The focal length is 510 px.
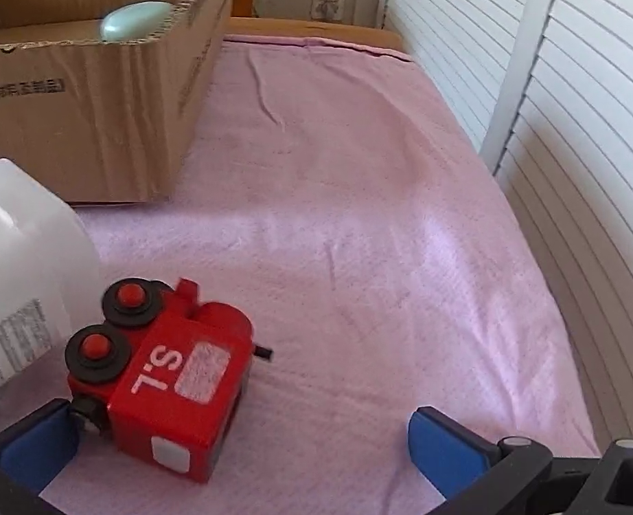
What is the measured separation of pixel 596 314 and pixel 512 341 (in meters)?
0.301

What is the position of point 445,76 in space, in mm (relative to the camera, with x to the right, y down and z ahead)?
(233, -317, 846)

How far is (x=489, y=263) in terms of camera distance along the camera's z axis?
21.0 centimetres

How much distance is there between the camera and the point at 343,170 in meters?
0.250

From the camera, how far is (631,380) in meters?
0.358

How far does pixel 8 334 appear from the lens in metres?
0.119

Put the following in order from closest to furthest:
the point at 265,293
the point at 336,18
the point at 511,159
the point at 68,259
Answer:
the point at 68,259
the point at 265,293
the point at 511,159
the point at 336,18

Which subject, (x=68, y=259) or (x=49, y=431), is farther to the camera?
(x=68, y=259)

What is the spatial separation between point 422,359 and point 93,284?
0.111 m

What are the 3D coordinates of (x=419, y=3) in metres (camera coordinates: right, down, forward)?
(0.224, -0.516, 0.943)

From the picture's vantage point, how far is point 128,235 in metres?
0.200

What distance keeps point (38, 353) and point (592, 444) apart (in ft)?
0.609

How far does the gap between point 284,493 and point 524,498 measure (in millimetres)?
81

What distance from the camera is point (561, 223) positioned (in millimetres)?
477

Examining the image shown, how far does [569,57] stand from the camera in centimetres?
44.5

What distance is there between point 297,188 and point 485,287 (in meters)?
0.096

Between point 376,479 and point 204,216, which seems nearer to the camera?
point 376,479

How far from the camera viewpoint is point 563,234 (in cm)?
47.4

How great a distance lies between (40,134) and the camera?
0.177 meters

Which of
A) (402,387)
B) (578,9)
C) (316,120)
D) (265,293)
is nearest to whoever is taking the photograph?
(402,387)

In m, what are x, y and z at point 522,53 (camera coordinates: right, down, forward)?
(0.241, -0.232, 0.521)

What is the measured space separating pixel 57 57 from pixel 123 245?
0.080 metres

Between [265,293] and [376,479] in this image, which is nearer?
[376,479]
